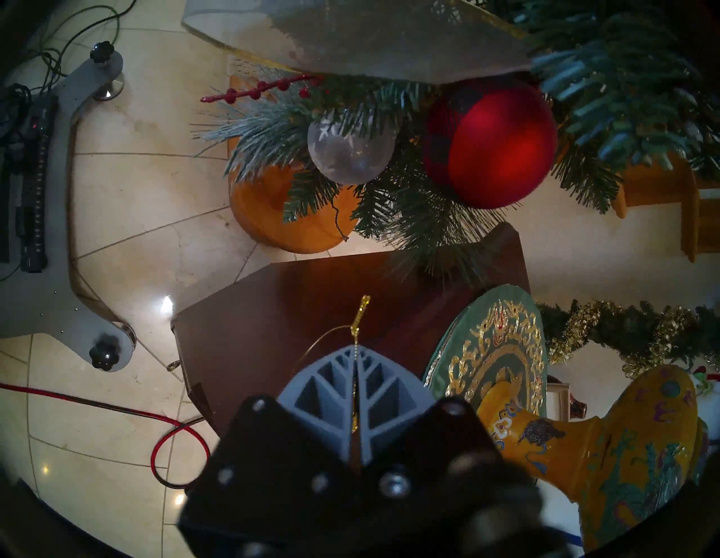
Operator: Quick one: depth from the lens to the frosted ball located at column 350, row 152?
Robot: I'd say 22.5cm.
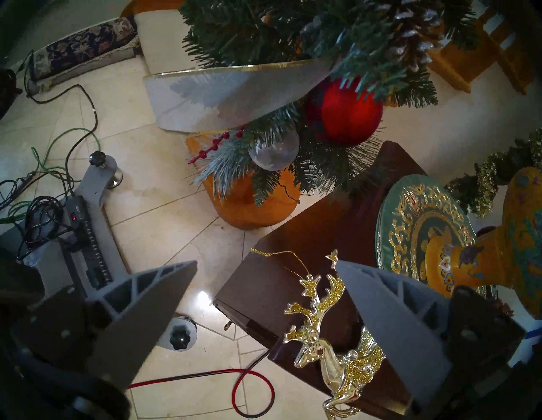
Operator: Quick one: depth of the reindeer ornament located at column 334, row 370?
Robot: I'd say 13.3cm.
